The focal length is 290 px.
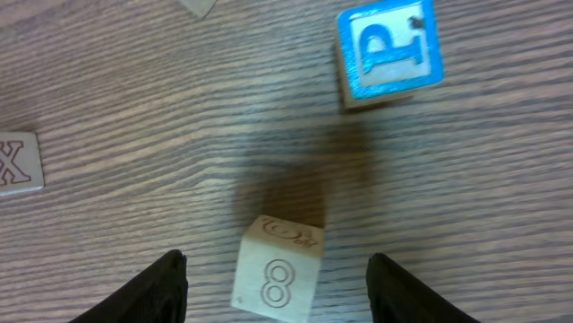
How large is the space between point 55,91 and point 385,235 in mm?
178

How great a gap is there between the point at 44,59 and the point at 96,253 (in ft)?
0.341

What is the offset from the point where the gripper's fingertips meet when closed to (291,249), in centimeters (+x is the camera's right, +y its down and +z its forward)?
(0.3, -0.3, 0.9)

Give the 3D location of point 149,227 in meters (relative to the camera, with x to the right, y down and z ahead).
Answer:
(-0.068, 0.034, 0.147)

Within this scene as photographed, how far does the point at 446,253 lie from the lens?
0.128m

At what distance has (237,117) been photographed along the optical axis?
136 mm

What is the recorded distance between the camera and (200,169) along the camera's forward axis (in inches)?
5.53

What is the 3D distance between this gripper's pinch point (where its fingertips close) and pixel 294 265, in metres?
0.010

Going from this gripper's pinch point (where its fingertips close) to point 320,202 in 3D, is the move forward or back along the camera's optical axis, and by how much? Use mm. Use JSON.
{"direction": "forward", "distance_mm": 39}

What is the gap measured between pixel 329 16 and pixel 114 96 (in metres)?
0.110

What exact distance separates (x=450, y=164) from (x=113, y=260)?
17.2 centimetres

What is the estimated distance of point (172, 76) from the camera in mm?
138

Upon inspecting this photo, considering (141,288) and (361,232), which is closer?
(141,288)

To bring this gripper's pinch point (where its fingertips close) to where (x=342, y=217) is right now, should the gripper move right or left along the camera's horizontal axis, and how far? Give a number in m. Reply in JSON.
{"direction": "right", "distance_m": 0.027}

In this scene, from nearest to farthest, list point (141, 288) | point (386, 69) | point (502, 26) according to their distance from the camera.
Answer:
1. point (141, 288)
2. point (386, 69)
3. point (502, 26)

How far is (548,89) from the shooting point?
0.116 meters

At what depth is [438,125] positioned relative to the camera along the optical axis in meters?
0.124

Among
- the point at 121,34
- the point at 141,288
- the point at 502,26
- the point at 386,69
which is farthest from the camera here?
the point at 121,34

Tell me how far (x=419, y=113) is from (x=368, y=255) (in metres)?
0.067

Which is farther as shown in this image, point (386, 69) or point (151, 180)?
point (151, 180)

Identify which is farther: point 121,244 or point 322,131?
point 121,244

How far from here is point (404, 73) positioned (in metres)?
0.094

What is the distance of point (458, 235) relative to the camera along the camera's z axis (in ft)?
0.414

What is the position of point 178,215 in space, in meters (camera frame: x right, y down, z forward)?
(-0.053, 0.028, 0.144)

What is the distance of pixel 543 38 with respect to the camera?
115 millimetres

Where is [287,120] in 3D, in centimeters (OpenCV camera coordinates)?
(0.2, -1.8, 13.2)

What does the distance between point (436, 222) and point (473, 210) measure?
1.6 centimetres
